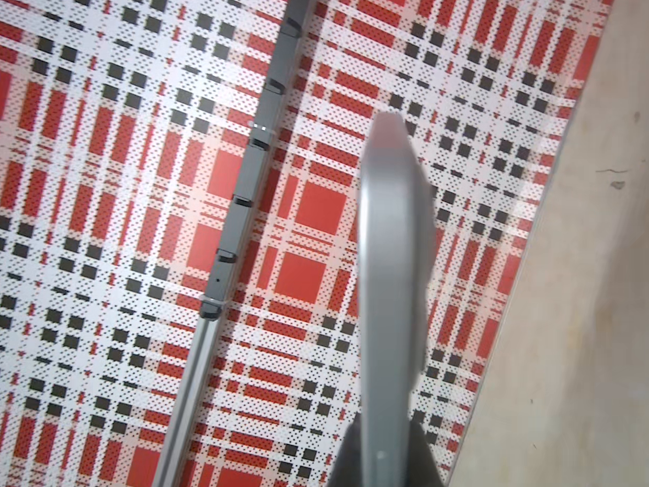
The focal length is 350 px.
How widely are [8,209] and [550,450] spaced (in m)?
0.81

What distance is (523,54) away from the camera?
21.23 inches

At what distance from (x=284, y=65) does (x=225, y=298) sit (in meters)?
0.34

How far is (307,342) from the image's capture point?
2.038ft

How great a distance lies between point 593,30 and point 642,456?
583 mm

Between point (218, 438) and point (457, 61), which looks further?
point (218, 438)

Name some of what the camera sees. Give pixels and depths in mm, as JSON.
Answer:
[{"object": "phone", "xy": [386, 284], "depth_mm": 47}]

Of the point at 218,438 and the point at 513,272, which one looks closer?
the point at 513,272

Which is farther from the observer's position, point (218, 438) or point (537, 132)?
point (218, 438)

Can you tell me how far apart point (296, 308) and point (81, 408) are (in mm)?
378

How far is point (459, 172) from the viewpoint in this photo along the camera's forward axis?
57.6 cm

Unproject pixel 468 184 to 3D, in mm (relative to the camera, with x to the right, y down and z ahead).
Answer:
(250, -95, 578)

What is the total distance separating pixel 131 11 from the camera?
581mm

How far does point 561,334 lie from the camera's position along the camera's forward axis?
380 mm

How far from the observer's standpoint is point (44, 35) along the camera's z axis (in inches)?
23.45

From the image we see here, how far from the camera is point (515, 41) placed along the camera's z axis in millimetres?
538

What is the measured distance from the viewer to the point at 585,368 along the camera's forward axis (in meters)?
0.33

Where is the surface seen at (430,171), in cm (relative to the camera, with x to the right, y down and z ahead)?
(18.2, -11.4, 58.0)
